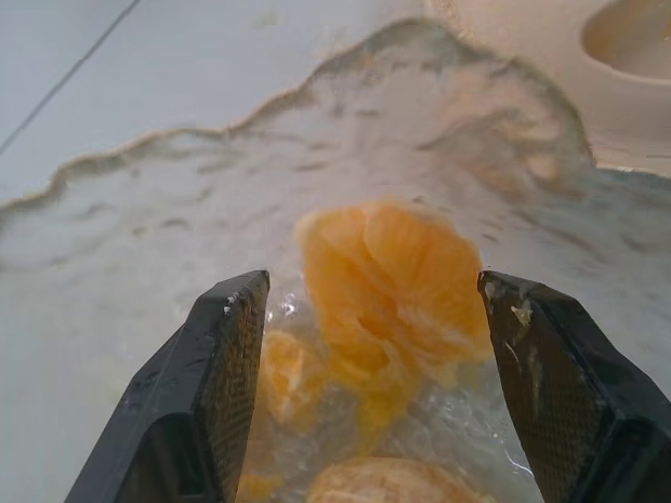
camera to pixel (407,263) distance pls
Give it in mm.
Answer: 102 mm.
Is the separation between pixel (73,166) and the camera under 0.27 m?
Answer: Yes.
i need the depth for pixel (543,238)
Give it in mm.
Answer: 127 mm.
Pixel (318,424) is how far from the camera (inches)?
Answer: 4.7 in.
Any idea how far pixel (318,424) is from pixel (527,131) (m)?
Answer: 0.100 m.
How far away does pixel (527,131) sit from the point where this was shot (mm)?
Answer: 119 mm.
